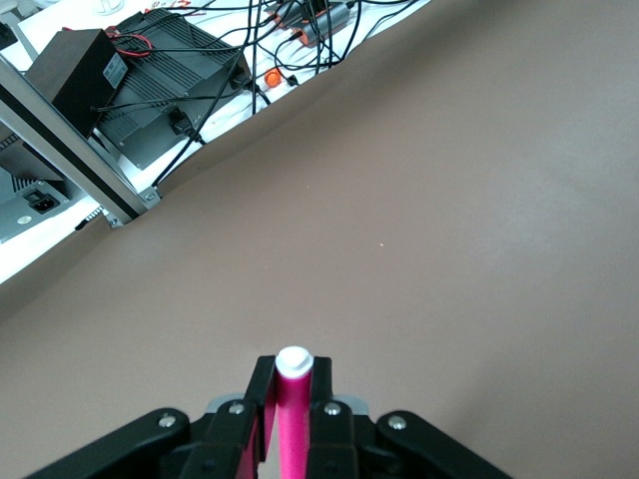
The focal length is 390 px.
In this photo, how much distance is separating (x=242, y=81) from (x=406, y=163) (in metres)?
0.315

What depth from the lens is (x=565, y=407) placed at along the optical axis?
34.8cm

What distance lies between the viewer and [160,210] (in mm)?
547

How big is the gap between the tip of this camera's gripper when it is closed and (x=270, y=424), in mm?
24

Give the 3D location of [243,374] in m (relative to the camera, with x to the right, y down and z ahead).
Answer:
(-0.085, 0.145, 0.418)

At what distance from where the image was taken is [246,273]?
47.7 centimetres

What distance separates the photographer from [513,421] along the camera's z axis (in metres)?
0.350

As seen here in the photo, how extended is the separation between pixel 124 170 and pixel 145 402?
369 mm

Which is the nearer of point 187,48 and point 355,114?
point 355,114

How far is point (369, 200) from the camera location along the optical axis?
1.628 feet

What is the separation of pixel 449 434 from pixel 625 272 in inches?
9.75

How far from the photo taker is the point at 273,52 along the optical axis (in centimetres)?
68.5

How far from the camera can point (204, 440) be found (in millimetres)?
100

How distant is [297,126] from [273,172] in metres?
0.090

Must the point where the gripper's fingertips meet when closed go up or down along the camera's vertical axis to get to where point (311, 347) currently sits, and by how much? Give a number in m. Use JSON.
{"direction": "down", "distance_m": 0.056}

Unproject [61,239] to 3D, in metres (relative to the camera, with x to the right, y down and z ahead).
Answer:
(-0.386, -0.003, 0.568)

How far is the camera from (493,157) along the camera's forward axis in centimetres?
49.4

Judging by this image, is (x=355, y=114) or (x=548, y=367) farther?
(x=355, y=114)

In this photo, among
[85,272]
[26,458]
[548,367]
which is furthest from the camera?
[85,272]

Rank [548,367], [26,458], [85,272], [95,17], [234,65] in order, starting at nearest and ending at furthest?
1. [548,367]
2. [26,458]
3. [85,272]
4. [234,65]
5. [95,17]

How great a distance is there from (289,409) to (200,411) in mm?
303

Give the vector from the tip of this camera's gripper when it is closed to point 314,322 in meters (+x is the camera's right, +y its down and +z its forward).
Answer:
(0.002, 0.031, 0.267)

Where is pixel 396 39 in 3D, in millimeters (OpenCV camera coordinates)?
(125, -337, 641)

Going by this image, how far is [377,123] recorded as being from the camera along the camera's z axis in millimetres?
557

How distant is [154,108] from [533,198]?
54.5cm

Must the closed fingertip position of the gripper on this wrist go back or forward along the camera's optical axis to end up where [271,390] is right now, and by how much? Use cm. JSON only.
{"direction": "back", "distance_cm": 2.1}

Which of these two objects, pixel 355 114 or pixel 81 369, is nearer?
pixel 81 369
